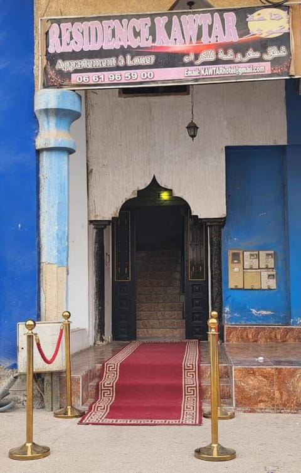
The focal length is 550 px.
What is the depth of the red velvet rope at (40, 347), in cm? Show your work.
Edges: (62, 324), (47, 364)
Actual size ≈ 41.0 cm
Size in pixels = √((62 − 47)² + (364 − 324)²) = 43 px
Distance = focal length × actual size ÷ size in pixels = 550 × 41.0 ÷ 43 = 524.4 cm
